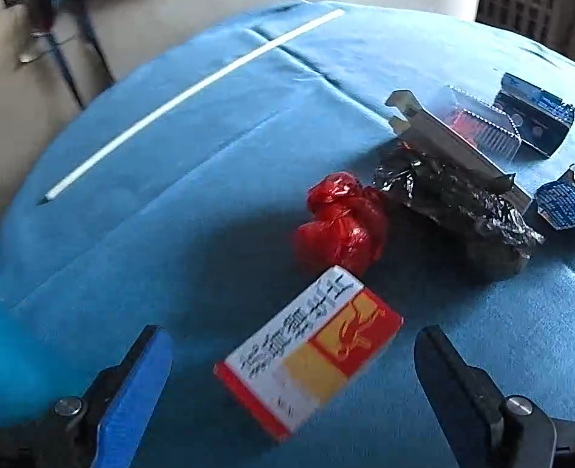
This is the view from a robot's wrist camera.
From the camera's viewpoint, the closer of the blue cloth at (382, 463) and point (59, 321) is the blue cloth at (382, 463).
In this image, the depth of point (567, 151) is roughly 12 in.
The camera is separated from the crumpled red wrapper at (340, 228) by 8 in.
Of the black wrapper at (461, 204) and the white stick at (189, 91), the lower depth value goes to the black wrapper.
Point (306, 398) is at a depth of 6 in.
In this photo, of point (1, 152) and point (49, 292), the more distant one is point (1, 152).
